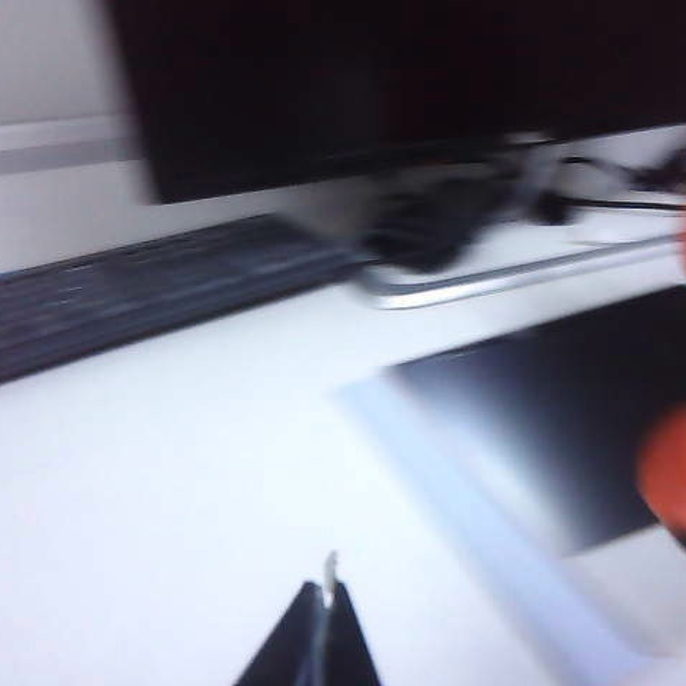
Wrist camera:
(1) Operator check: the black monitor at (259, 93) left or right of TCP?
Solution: left
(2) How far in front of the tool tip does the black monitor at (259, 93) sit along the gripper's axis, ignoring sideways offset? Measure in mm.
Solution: around 351 millimetres
